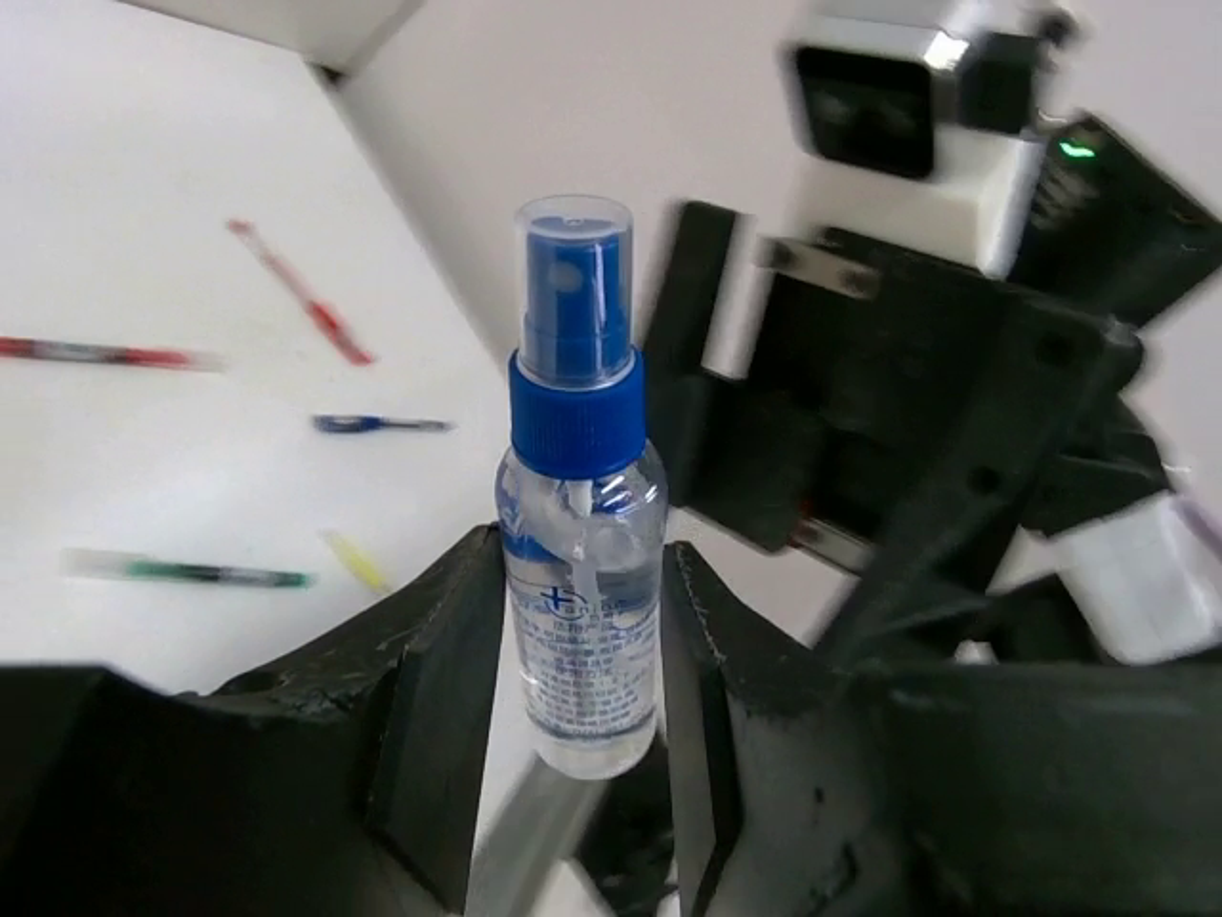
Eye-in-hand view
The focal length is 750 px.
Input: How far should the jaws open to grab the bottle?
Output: about 3.0 centimetres
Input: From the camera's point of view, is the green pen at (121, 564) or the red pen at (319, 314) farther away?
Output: the red pen
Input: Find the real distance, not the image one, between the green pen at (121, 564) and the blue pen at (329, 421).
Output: about 20.3 centimetres
